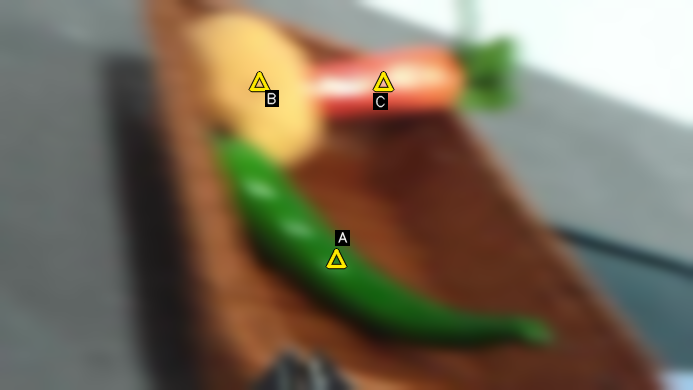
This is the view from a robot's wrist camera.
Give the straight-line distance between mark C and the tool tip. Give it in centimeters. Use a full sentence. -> The straight-line distance between the gripper tips and mark C is 34.6 cm.
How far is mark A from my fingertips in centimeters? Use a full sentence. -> Mark A sits 22.0 cm from the gripper's fingertips.
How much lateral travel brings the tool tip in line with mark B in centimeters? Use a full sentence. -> Compared with the fingertips, mark B sits off to the side by 1.9 cm left.
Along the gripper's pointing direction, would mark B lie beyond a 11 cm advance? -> Yes
